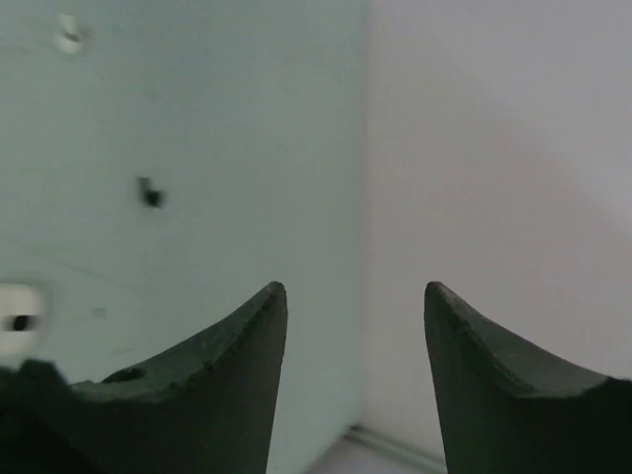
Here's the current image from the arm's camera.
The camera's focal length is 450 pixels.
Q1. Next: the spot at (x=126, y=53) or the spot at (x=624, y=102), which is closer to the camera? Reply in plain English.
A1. Of the spot at (x=126, y=53) and the spot at (x=624, y=102), the shallower in depth is the spot at (x=126, y=53).

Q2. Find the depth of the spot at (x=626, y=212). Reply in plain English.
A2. The camera sees the spot at (x=626, y=212) at a depth of 53.2 cm.

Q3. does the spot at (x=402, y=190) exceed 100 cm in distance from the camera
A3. No.

